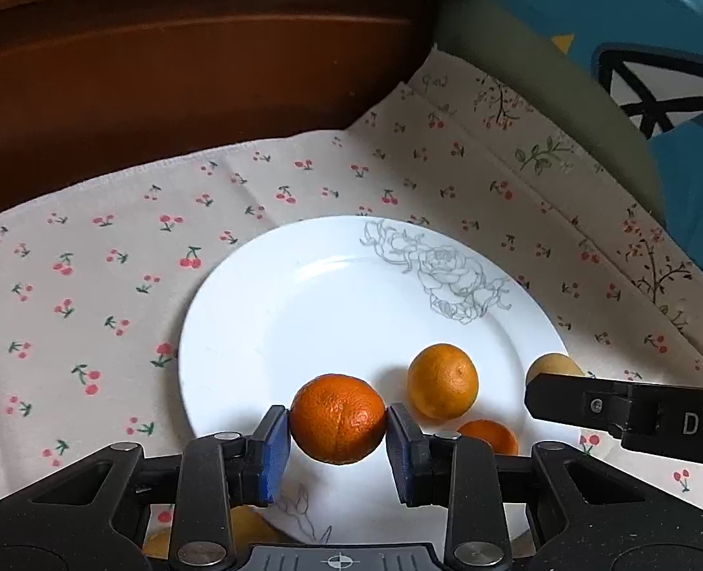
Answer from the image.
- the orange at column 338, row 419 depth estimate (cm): 14
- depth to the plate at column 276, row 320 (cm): 24
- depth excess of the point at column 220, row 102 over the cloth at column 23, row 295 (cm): 12
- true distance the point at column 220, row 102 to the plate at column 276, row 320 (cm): 20
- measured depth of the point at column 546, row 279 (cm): 31
